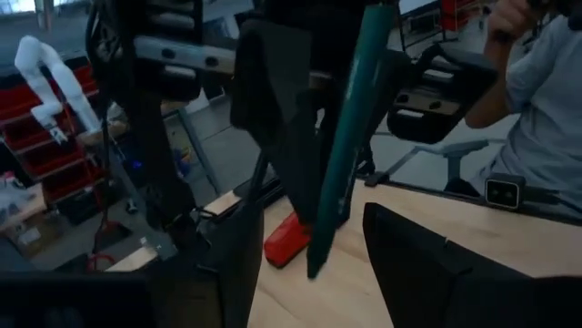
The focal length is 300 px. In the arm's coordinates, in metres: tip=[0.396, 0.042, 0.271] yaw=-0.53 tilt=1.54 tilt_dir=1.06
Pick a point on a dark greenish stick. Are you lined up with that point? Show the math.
Dark greenish stick: at (368, 67)
Where the gripper would land if lowered vertically: (320, 218)
Offset right in the picture: about 0.030 m
Offset up in the picture: about -0.007 m (measured parallel to the ground, though from here the point appears above the landing spot)
Picture right, in the arm's axes = (cos(yaw), sin(yaw)) = (cos(-0.53), sin(-0.53)) = (0.863, -0.506)
Picture up, in the arm's axes = (-sin(yaw), cos(yaw)) = (0.506, 0.863)
Move = offset right * picture right + offset up * picture up = 0.030 * (0.863, -0.506) + (-0.007) * (0.506, 0.863) = (0.022, -0.021) m
New position = tip + move = (0.396, 0.042) + (0.022, -0.021) = (0.418, 0.021) m
Distance to move = sqrt(0.022^2 + (-0.021)^2) = 0.030 m
Lined up (within 0.02 m)? 0.030 >= 0.02, so no
